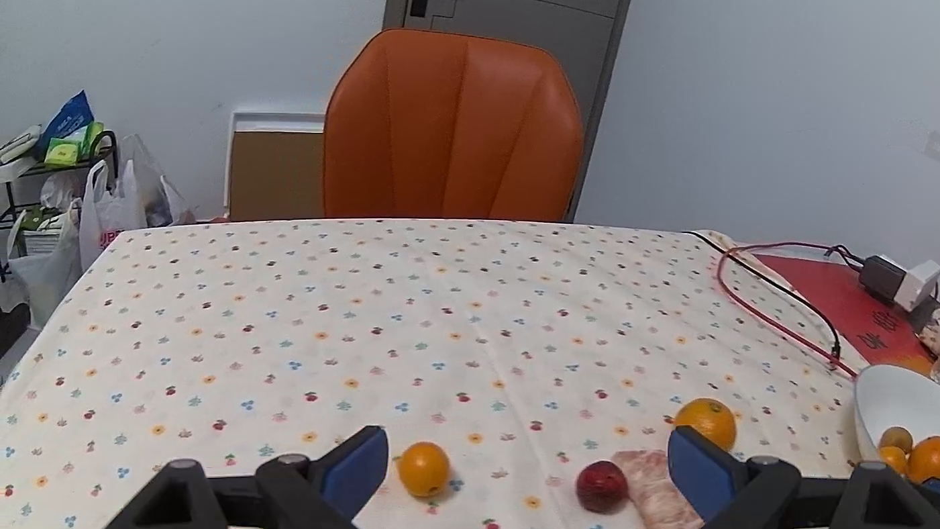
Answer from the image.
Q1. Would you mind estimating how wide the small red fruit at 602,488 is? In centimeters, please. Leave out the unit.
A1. 2.6

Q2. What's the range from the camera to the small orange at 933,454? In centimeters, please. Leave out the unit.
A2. 26.3

